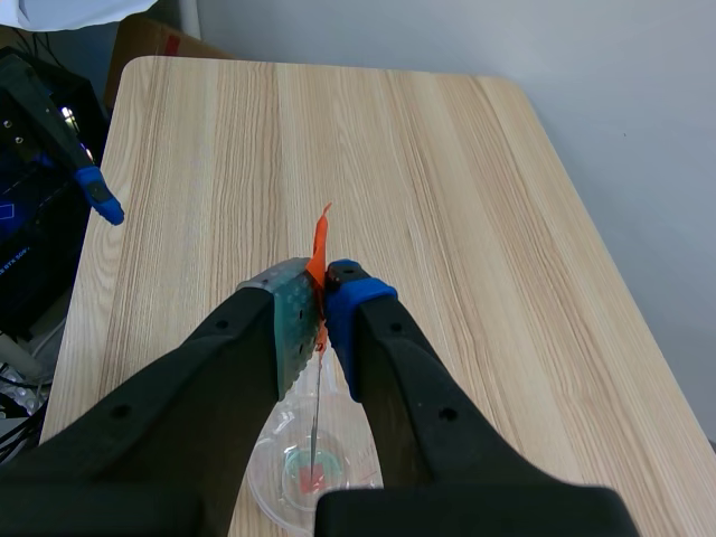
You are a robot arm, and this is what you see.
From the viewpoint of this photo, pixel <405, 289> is 0.467 m away.
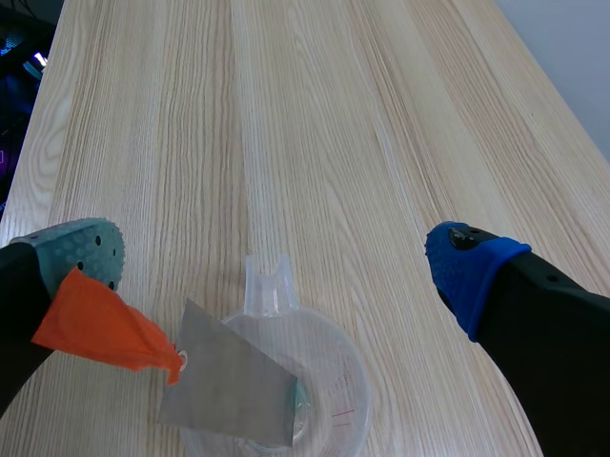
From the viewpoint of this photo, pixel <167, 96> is 0.391 m away.
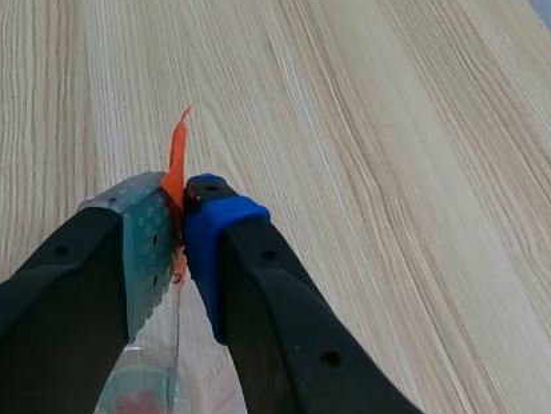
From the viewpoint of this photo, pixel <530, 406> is 0.306 m away.
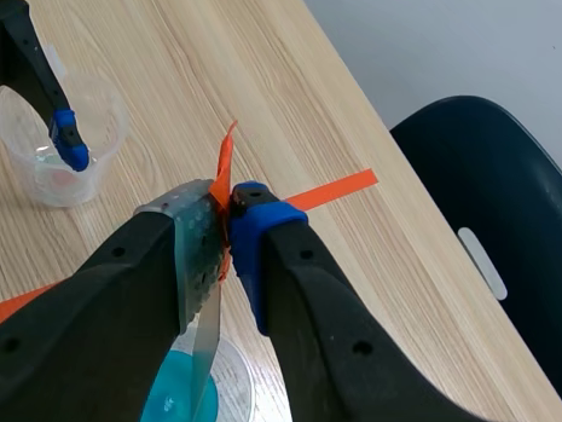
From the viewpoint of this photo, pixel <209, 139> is 0.502 m away.
